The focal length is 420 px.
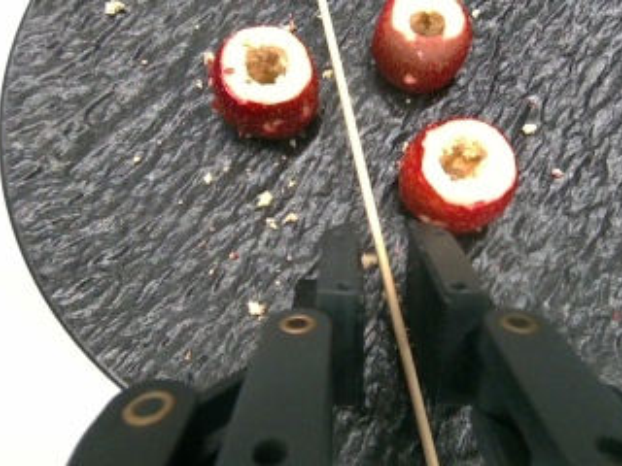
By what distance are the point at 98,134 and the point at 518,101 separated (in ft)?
0.418

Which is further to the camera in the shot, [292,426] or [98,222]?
[98,222]

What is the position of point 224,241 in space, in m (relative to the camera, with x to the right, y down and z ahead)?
(-0.024, 0.002, 0.120)

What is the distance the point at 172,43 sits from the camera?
0.447 ft

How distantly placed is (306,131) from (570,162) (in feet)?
0.265

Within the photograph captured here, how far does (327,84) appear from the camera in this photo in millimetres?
135

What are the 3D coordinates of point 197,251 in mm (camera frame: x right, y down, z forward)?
(-31, 5, 119)

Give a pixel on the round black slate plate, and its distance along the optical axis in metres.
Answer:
[103, 204], 0.120 metres

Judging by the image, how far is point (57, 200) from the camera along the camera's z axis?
117mm

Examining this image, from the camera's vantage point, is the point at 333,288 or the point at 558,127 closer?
the point at 333,288

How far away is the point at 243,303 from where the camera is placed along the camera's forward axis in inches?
4.49

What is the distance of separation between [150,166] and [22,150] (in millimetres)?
32

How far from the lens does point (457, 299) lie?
68mm

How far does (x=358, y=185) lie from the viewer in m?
0.126

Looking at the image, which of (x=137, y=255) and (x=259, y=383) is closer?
(x=259, y=383)

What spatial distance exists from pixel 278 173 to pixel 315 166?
11 millimetres

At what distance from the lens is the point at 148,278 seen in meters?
0.114

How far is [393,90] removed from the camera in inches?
5.27

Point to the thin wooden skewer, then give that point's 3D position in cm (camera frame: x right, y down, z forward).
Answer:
[362,185], at (1.6, -1.4, 12.6)
